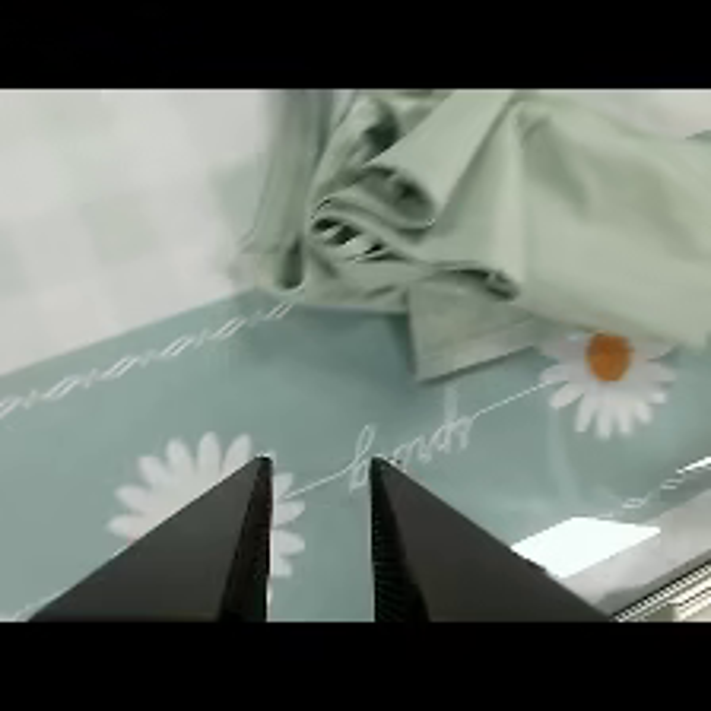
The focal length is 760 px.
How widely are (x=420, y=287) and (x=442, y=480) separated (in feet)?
0.430

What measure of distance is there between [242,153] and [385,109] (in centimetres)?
9.8

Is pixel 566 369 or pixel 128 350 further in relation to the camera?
pixel 566 369

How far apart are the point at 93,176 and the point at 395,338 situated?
20.9 centimetres

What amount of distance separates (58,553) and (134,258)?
17.4 centimetres

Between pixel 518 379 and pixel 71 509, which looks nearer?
pixel 71 509

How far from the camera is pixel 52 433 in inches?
16.90

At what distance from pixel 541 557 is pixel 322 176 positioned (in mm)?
307

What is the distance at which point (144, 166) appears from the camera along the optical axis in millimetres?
441

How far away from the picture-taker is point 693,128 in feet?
1.884

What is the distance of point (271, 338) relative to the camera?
470mm

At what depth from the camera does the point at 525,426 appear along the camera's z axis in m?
0.535

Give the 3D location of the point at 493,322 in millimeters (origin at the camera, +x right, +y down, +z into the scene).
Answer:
(112, -31, 524)

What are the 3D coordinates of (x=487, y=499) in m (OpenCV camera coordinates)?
(0.108, 0.091, 0.527)

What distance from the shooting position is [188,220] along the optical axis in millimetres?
451

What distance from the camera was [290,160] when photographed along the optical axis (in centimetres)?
47.0

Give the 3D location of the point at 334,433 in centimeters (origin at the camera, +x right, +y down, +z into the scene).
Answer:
(0.2, 4.2, 48.7)

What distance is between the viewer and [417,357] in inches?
19.85

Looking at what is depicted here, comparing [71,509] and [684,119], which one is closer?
[71,509]

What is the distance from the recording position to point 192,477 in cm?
45.7

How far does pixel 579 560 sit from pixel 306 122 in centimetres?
36.2
